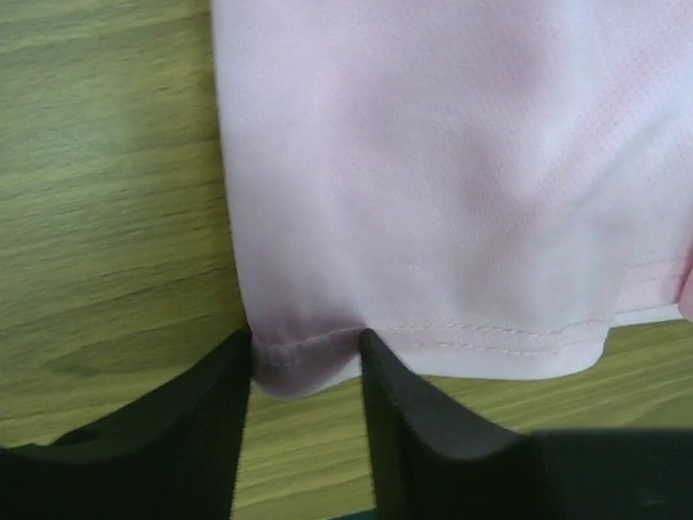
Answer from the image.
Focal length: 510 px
Prompt: If I'm looking through this camera, how far away is the spot at pixel (609, 351)?
Response: approx. 19.2 cm

Prompt: If I'm looking through this camera, how far away is the spot at pixel (333, 468)?
Response: approx. 19.5 cm

Prompt: If I'm looking through this camera, how far away is the spot at pixel (637, 113)?
Response: approx. 13.2 cm

Prompt: If I'm looking through this camera, how far away is the spot at pixel (525, 82)?
Response: approx. 12.1 cm

Prompt: If I'm looking through this camera, how far away is the spot at pixel (163, 51)?
Response: approx. 10.6 cm

Prompt: If I'm looking through this camera, how far away is the spot at pixel (60, 195)?
Response: approx. 11.6 cm

Prompt: What's the z-distance of the spot at pixel (338, 108) from the camera?
Response: approx. 11.8 cm

